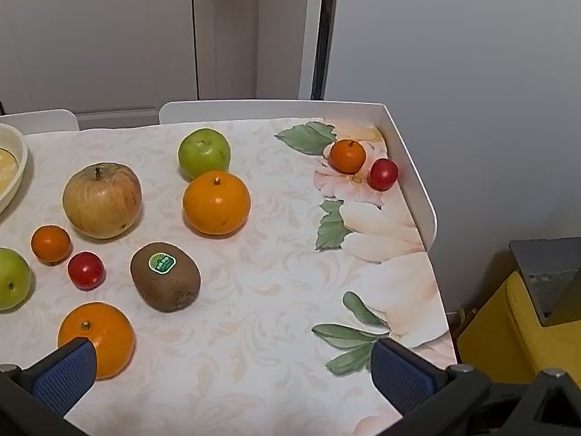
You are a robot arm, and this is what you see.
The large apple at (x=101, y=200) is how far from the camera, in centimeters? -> Approx. 35.2 cm
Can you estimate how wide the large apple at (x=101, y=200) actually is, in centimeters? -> Approx. 7.2 cm
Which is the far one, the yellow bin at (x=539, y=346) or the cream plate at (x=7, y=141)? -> The yellow bin
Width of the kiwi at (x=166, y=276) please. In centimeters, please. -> Approx. 5.2 cm
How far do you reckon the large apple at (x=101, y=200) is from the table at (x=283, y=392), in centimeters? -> Approx. 21.5 cm
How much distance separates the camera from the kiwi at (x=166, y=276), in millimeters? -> Approx. 327 mm
